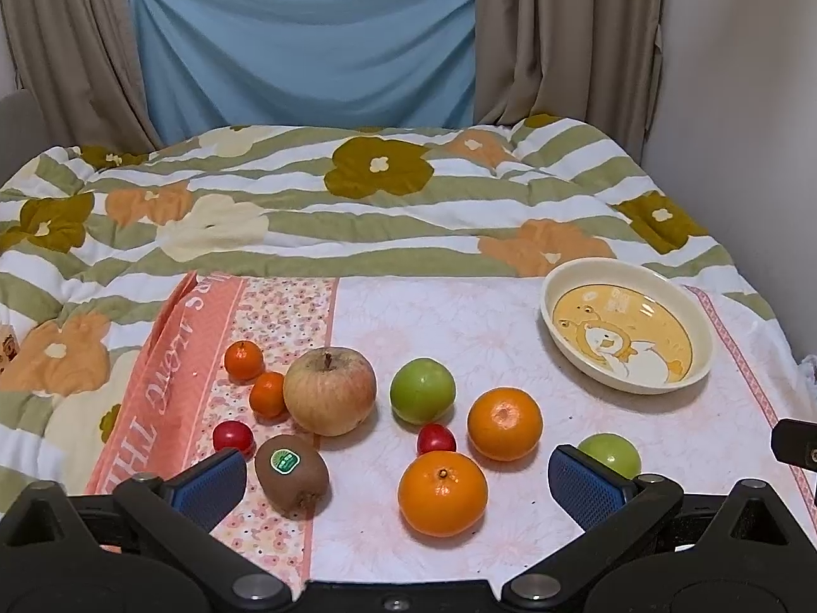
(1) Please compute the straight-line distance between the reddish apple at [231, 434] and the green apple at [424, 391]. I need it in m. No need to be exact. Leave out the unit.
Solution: 0.16
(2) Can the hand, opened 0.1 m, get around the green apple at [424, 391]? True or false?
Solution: True.
